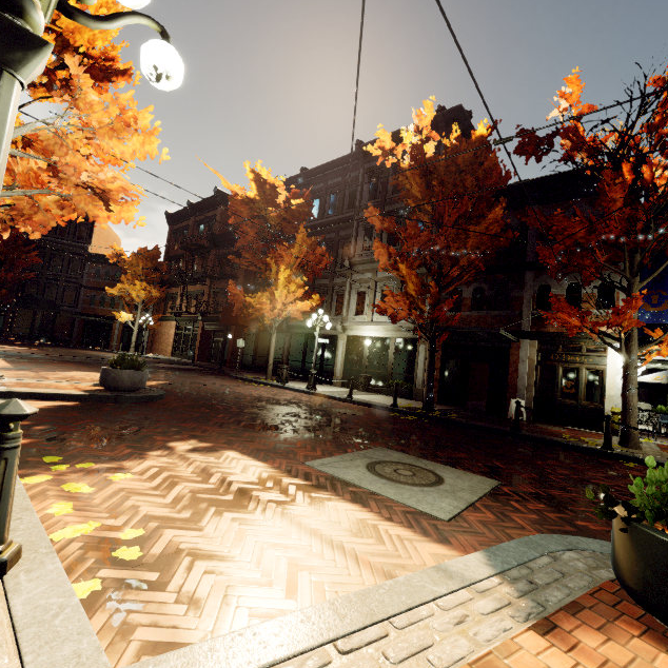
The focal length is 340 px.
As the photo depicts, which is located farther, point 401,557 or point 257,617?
point 401,557

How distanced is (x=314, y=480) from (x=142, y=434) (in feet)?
9.64

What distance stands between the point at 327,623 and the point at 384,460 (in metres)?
3.73

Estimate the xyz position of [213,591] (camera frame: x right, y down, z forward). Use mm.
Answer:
(-718, 1533, 2009)

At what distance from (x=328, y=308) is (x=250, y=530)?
59.9 feet

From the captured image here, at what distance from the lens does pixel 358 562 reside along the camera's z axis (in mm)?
2497

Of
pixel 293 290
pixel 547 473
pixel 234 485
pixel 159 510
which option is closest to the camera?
pixel 159 510

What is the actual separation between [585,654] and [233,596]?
1894 mm

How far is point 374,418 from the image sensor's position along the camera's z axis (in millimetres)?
9674

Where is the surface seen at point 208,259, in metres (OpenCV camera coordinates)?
(-11.45, -6.78, 30.65)

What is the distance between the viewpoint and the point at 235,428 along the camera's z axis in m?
6.37

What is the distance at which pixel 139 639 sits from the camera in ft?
5.35

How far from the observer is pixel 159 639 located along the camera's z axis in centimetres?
164

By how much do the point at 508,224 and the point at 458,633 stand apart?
16275 mm

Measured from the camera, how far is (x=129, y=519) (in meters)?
2.70

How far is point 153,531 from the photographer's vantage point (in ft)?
8.45

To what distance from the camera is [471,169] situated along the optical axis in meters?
11.2

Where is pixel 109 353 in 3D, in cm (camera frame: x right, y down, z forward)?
(-1953, 167, 2928)

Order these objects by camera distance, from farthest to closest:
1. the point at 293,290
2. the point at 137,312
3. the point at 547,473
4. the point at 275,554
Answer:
the point at 137,312 > the point at 293,290 > the point at 547,473 > the point at 275,554

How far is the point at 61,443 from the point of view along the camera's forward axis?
4349 mm

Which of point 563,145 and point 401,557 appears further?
point 563,145

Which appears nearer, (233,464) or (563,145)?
(233,464)

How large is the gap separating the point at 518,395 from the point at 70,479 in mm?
14218
